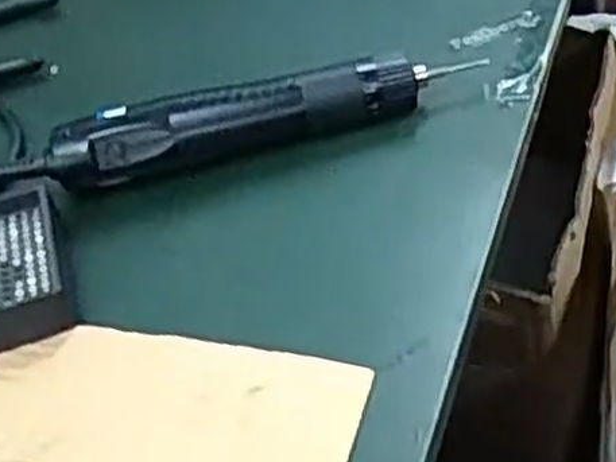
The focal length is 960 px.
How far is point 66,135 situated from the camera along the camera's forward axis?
0.505 meters

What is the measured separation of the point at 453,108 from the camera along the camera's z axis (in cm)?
52.2

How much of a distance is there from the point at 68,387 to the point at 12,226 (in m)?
0.108

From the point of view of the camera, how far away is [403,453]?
377 mm

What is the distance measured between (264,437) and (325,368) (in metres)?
0.038

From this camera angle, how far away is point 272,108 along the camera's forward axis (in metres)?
0.505

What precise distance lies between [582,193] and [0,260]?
46.6cm

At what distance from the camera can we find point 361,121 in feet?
1.681

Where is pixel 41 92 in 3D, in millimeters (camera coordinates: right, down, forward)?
(-163, -85, 594)

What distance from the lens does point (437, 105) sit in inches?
20.59

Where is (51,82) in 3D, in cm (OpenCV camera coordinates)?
(-15.7, -9.2, 59.8)

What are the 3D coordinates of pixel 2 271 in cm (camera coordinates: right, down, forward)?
(-14.3, 1.8, 46.8)

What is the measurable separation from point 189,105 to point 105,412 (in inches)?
6.86

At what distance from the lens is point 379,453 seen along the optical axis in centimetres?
37.9

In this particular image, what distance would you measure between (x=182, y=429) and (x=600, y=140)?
519 mm

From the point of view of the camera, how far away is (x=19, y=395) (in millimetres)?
425

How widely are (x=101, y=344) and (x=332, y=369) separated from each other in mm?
105

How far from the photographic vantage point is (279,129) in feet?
1.668
